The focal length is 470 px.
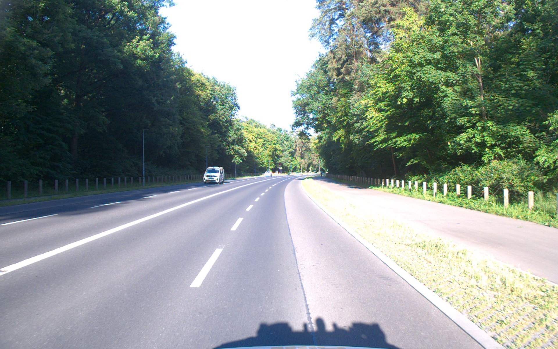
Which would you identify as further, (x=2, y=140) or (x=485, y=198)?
(x=2, y=140)

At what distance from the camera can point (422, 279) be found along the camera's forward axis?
22.3 ft

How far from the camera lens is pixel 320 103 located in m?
58.7

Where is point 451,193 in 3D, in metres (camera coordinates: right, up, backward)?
(8.45, -1.06, -23.63)

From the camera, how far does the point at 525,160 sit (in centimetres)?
2106

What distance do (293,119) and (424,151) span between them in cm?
3413

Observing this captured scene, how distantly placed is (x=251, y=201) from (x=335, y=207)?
480 cm

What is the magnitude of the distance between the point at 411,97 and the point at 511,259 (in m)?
20.4

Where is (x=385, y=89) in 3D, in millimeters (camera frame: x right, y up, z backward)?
(6634, 5083, -30559)

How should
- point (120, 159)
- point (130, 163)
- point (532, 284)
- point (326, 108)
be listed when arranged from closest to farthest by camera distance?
1. point (532, 284)
2. point (120, 159)
3. point (130, 163)
4. point (326, 108)

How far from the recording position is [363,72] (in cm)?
3895

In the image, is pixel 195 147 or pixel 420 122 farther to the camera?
pixel 195 147

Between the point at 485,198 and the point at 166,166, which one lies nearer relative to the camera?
the point at 485,198

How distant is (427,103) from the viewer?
3070 centimetres

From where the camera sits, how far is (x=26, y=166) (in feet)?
96.7

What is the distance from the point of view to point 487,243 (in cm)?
1004

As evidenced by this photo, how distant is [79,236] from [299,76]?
55.2m

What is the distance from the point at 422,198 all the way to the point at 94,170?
29.9 m

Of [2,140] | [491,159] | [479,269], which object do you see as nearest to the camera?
[479,269]

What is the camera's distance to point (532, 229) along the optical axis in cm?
1233

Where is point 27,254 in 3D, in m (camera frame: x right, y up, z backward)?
(-4.50, -1.38, -8.24)

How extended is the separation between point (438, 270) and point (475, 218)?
8.46m

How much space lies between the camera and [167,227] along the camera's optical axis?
12289 millimetres
